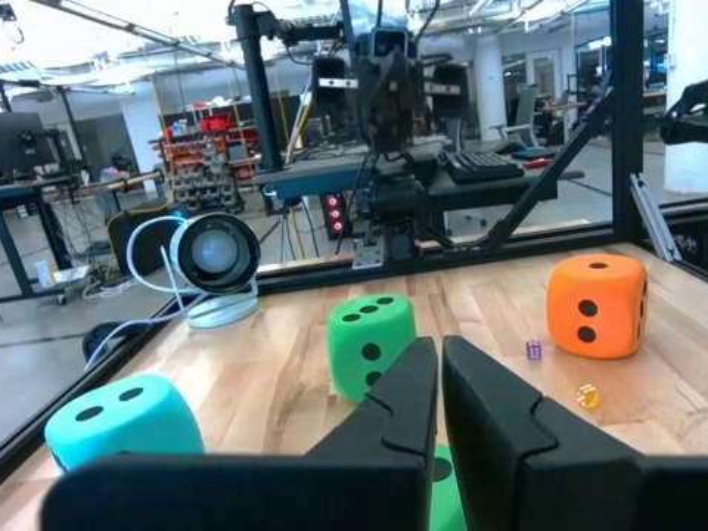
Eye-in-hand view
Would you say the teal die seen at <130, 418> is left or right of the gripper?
left
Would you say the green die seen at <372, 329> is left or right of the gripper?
left
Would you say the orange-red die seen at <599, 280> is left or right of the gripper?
right
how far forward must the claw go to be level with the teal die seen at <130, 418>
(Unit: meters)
0.169 m
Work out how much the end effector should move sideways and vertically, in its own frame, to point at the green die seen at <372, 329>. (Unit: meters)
left 0.031 m, then down 0.134 m
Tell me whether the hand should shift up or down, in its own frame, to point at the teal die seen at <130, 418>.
down
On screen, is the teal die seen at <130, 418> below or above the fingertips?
below
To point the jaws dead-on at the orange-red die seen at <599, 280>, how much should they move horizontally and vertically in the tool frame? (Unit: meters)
right 0.173 m, then down 0.101 m
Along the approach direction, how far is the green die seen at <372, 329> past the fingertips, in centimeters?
27.3 cm
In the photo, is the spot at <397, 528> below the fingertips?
yes
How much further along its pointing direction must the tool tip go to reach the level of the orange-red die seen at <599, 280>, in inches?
12.0 in
